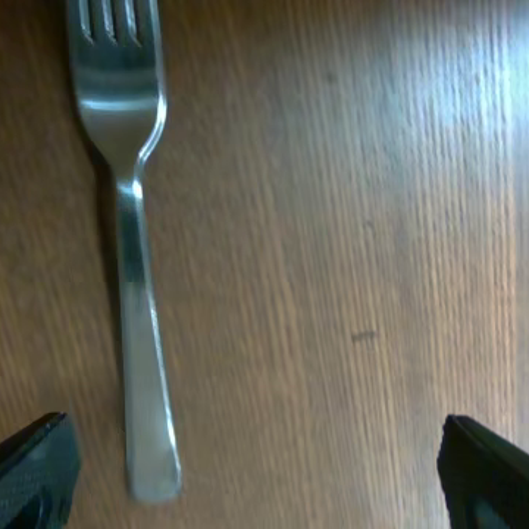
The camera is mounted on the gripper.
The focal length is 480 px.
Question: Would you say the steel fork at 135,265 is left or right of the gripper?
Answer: left

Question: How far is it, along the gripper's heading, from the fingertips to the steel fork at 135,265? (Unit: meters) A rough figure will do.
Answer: ~0.07 meters

